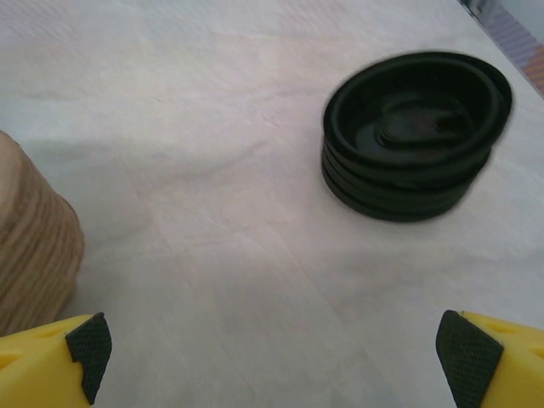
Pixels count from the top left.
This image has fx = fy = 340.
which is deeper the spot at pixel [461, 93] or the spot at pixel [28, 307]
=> The spot at pixel [461, 93].
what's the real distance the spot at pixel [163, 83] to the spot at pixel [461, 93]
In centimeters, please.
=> Roughly 21.9 cm.
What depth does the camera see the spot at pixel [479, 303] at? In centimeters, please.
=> Roughly 17.6 cm.
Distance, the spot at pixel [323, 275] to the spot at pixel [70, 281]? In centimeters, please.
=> Roughly 12.0 cm.
